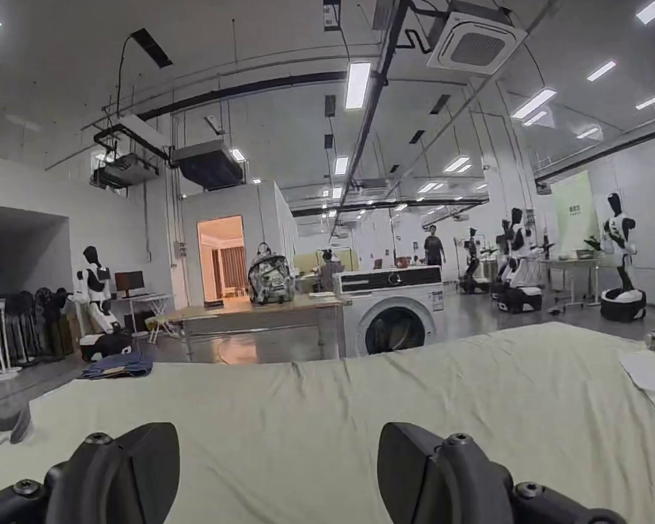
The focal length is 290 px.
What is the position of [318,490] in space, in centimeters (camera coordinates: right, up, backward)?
(0.2, -32.4, -32.2)

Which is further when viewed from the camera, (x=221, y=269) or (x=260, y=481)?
(x=221, y=269)

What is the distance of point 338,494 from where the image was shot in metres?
0.313

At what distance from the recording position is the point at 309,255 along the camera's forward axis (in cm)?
788.9

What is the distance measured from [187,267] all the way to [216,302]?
5348 millimetres

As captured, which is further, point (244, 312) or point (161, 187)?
point (161, 187)

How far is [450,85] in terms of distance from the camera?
624.2cm

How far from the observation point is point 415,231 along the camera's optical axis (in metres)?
7.809

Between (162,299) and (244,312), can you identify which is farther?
(162,299)

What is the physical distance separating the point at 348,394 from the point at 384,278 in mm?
930

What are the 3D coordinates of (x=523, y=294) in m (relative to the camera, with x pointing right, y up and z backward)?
(2.946, -0.375, -3.677)

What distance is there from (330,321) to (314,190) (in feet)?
24.159

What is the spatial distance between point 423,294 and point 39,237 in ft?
19.812

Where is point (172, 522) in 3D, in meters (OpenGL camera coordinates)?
(-0.186, -0.337, -0.222)

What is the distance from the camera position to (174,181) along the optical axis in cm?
603.0

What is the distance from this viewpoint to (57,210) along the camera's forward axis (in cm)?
323.8

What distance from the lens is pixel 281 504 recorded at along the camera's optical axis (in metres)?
0.290

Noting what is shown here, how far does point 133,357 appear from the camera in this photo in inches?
34.57

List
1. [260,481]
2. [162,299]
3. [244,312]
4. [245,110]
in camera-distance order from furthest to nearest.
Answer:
[245,110], [162,299], [244,312], [260,481]

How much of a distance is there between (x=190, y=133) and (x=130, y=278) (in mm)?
4066

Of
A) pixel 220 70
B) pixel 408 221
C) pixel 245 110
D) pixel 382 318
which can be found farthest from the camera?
pixel 408 221

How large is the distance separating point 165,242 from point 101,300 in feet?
9.442

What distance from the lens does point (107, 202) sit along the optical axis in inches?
182.75
